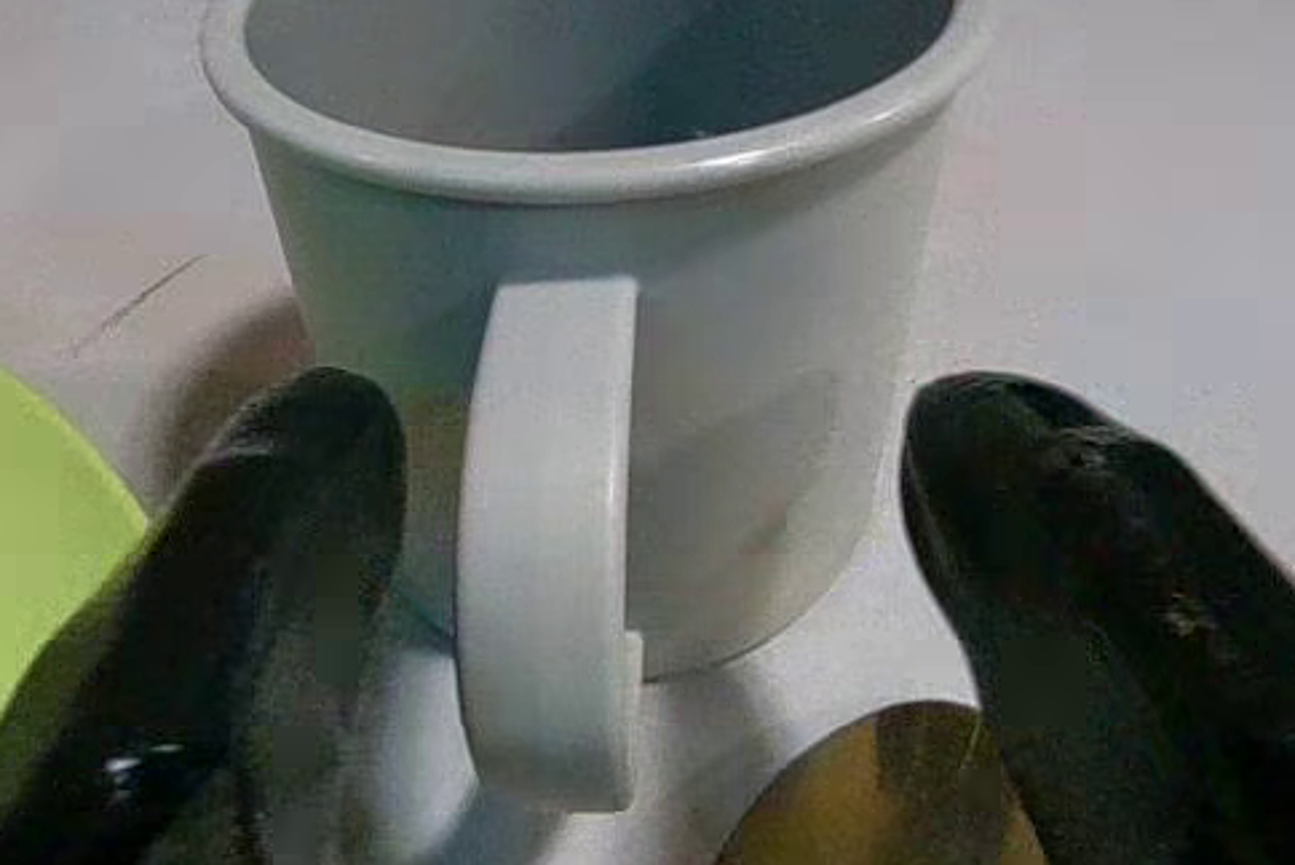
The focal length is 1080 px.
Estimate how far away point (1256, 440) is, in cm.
15.8
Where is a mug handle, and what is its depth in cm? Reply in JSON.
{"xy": [549, 526], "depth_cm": 8.2}
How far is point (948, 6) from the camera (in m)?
0.121
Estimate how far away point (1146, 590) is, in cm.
6.5
